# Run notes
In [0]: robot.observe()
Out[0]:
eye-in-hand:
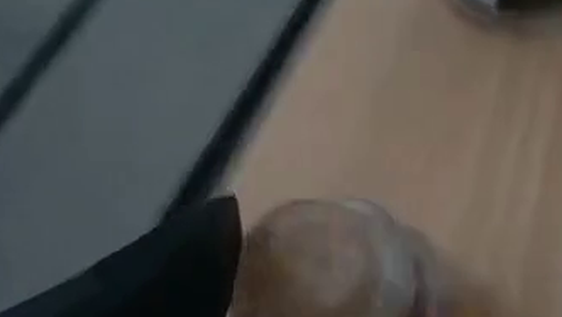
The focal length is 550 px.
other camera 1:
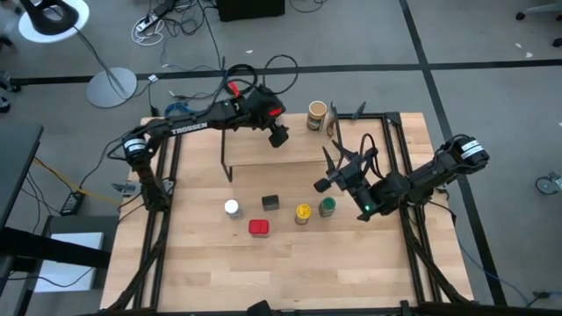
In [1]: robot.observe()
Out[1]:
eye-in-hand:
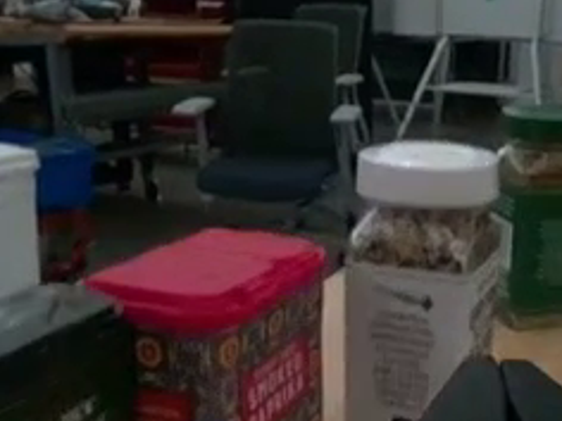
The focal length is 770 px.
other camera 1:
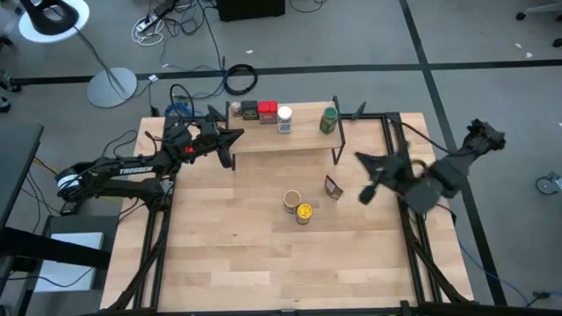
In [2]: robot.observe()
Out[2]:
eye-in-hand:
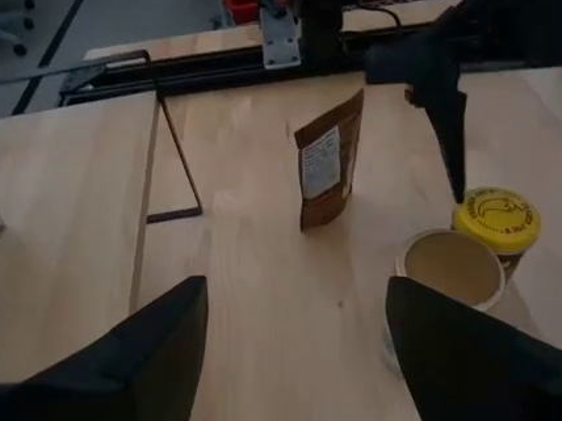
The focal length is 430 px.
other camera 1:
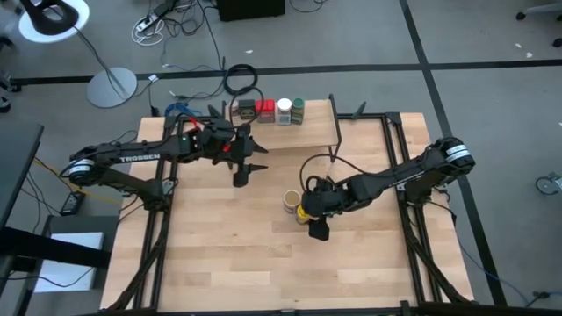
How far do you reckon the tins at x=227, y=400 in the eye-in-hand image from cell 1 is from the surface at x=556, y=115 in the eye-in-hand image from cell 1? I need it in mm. 243
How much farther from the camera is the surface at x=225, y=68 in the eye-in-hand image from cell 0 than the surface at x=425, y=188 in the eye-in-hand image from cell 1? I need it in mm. 1081
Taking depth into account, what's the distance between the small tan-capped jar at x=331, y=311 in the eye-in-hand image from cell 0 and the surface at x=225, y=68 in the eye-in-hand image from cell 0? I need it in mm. 1236
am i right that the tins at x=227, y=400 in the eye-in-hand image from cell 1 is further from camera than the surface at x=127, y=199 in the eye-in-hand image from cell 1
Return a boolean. False
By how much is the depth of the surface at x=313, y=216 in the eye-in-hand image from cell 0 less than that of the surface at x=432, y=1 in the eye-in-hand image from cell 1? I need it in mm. 5119
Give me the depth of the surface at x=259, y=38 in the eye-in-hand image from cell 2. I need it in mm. 673
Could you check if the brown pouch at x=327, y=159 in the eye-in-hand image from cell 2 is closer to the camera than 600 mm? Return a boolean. True
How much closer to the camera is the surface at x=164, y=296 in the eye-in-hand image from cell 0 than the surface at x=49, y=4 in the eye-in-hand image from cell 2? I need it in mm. 2900
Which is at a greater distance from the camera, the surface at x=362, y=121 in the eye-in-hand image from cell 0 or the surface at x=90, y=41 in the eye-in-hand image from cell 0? surface at x=90, y=41 in the eye-in-hand image from cell 0
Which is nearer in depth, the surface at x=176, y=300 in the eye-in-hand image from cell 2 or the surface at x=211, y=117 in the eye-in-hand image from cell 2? surface at x=176, y=300 in the eye-in-hand image from cell 2
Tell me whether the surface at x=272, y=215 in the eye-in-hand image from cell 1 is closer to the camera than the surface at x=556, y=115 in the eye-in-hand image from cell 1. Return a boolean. False
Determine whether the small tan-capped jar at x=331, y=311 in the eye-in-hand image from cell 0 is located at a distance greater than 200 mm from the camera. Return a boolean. False
